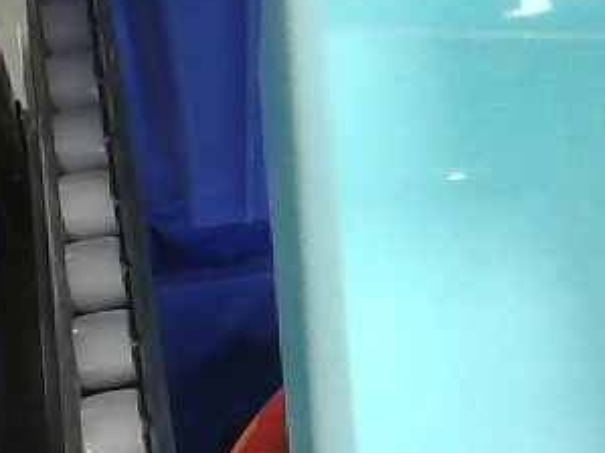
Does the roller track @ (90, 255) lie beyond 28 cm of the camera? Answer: yes
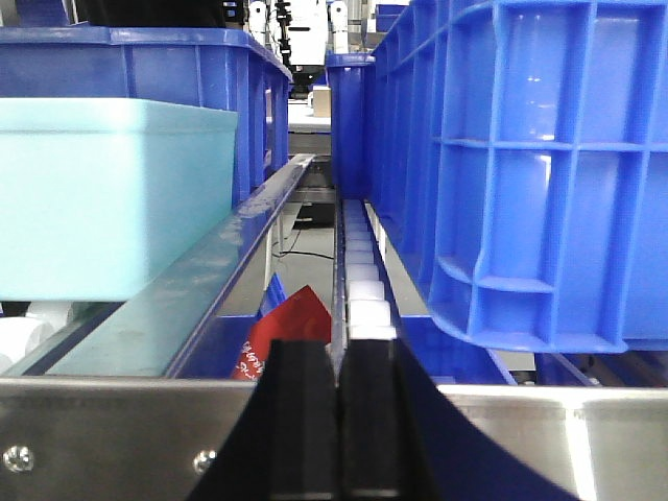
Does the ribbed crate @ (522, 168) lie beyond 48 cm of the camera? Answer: no
